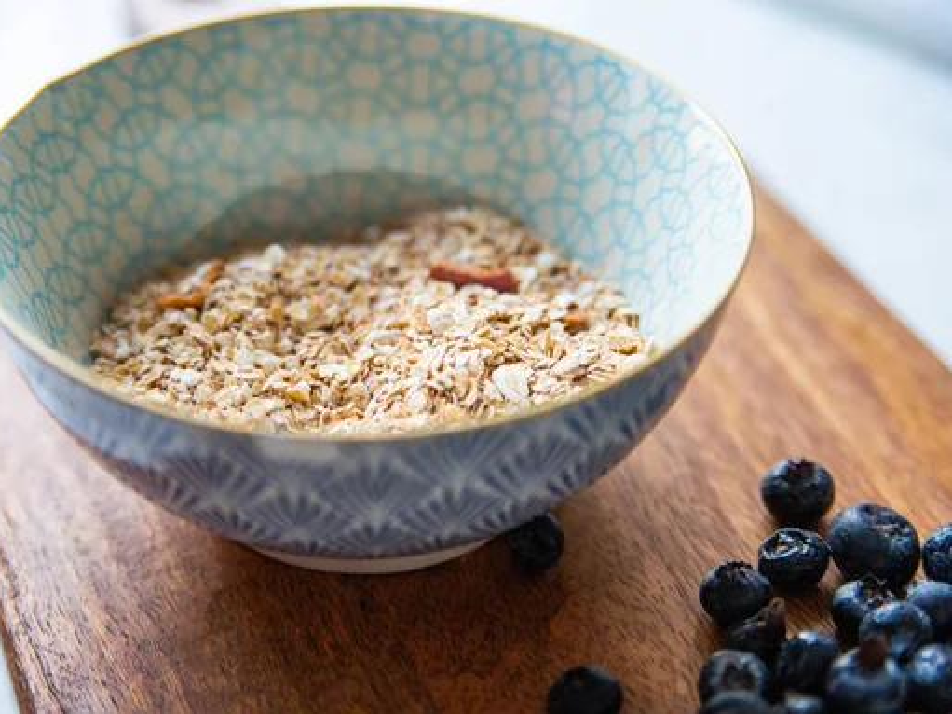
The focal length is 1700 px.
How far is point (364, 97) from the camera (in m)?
0.387
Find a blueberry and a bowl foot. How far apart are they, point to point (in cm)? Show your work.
Blueberry: at (867, 685), depth ≈ 27.9 cm
Bowl foot: at (371, 563), depth ≈ 31.2 cm
Difference across the image ≈ 8.5 cm
Depth difference = 31.2 − 27.9 = 3.3 cm
Total distance = √(difference across the image² + depth difference²) = √(8.5² + 3.3²) = 9.1 cm
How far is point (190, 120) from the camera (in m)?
0.376
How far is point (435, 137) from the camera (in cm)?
38.9
